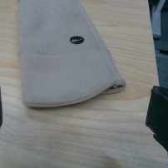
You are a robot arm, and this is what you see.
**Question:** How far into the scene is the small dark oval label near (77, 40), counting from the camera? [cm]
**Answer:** 18.7

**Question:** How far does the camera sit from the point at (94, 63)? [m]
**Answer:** 0.170

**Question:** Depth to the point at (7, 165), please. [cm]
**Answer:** 10.6

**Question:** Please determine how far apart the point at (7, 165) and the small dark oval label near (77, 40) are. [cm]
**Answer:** 13.1

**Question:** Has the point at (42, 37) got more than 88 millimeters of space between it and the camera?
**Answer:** Yep

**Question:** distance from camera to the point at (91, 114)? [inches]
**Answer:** 5.5

